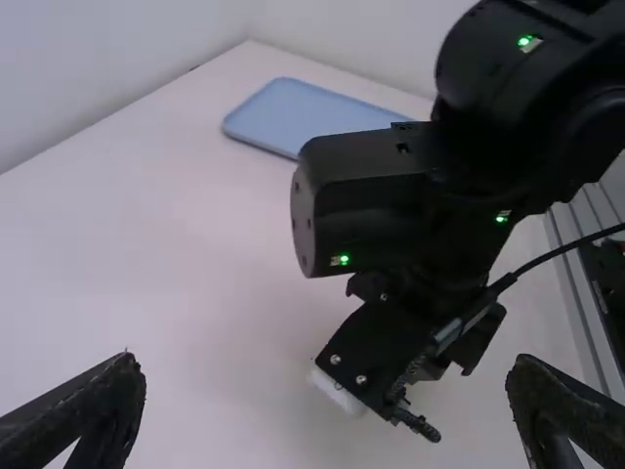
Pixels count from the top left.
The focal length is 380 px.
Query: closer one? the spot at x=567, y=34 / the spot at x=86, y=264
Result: the spot at x=567, y=34
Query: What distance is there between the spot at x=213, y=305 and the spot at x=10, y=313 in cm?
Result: 16.0 cm
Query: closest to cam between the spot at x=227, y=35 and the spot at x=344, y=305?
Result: the spot at x=344, y=305
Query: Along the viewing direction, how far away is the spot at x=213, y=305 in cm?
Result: 35.6 cm
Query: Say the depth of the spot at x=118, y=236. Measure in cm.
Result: 38.9 cm
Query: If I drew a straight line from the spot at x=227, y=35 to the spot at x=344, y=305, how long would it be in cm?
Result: 71.0 cm
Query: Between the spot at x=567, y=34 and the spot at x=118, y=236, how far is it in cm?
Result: 39.7 cm
